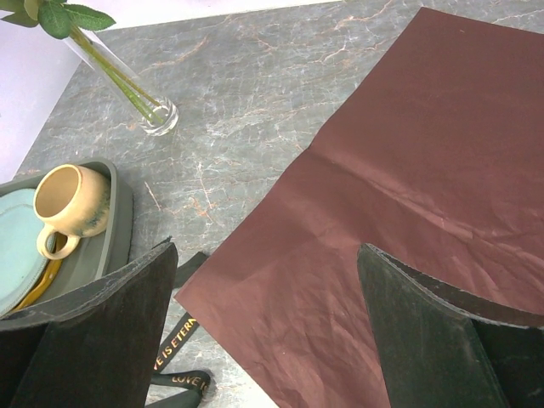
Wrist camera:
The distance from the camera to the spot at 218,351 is 38 centimetres.
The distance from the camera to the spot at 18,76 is 72 centimetres.
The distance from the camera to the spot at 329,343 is 35 centimetres.
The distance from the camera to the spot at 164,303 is 13 centimetres.
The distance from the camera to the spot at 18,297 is 46 centimetres.
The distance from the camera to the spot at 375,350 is 33 centimetres.
